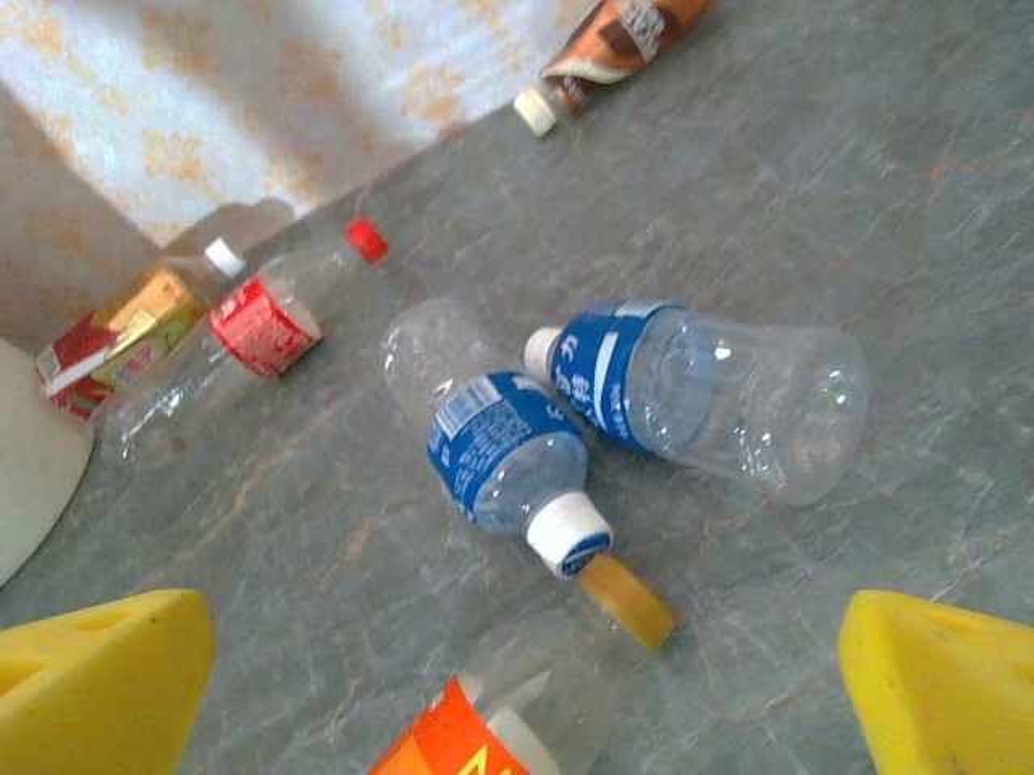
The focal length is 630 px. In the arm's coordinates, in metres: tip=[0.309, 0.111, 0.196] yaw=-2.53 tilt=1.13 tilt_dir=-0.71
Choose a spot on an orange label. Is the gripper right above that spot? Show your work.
Orange label: pixel (446, 741)
Spot straight below the gripper: (756, 738)
Error right in the image ≈ -0.092 m
Error up in the image ≈ -0.002 m
Image right, in the arm's axes = (cos(yaw), sin(yaw)) = (cos(-2.53), sin(-2.53)) = (-0.819, -0.574)
Image up, in the arm's axes = (-sin(yaw), cos(yaw)) = (0.574, -0.819)
Move = error right × image right + error up × image up = -0.092 × (-0.819, -0.574) + (-0.002) × (0.574, -0.819) = (0.074, 0.054) m
Target = tip + move = (0.309, 0.111) + (0.074, 0.054) = (0.383, 0.165) m
Distance to move = √(0.074² + 0.054²) = 0.092 m
Lined up (within 0.02 m)? 0.092 ≥ 0.02, so no
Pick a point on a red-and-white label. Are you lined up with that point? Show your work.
Red-and-white label: pixel (249, 322)
Spot straight below the gripper: (756, 738)
Error right in the image ≈ -0.264 m
Error up in the image ≈ 0.249 m
Image right, in the arm's axes = (cos(yaw), sin(yaw)) = (cos(-2.53), sin(-2.53)) = (-0.819, -0.574)
Image up, in the arm's axes = (-sin(yaw), cos(yaw)) = (0.574, -0.819)
Move = error right × image right + error up × image up = -0.264 × (-0.819, -0.574) + 0.249 × (0.574, -0.819) = (0.359, -0.052) m
Target = tip + move = (0.309, 0.111) + (0.359, -0.052) = (0.668, 0.059) m
Distance to move = √(0.359² + (-0.052)²) = 0.363 m
Lined up (within 0.02 m)? 0.363 ≥ 0.02, so no
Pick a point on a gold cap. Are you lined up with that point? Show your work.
Gold cap: pixel (616, 588)
Spot straight below the gripper: (756, 738)
Error right in the image ≈ -0.039 m
Error up in the image ≈ 0.053 m
Image right, in the arm's axes = (cos(yaw), sin(yaw)) = (cos(-2.53), sin(-2.53)) = (-0.819, -0.574)
Image up, in the arm's axes = (-sin(yaw), cos(yaw)) = (0.574, -0.819)
Move = error right × image right + error up × image up = -0.039 × (-0.819, -0.574) + 0.053 × (0.574, -0.819) = (0.062, -0.021) m
Target = tip + move = (0.309, 0.111) + (0.062, -0.021) = (0.371, 0.090) m
Distance to move = √(0.062² + (-0.021)²) = 0.065 m
Lined up (within 0.02 m)? 0.065 ≥ 0.02, so no
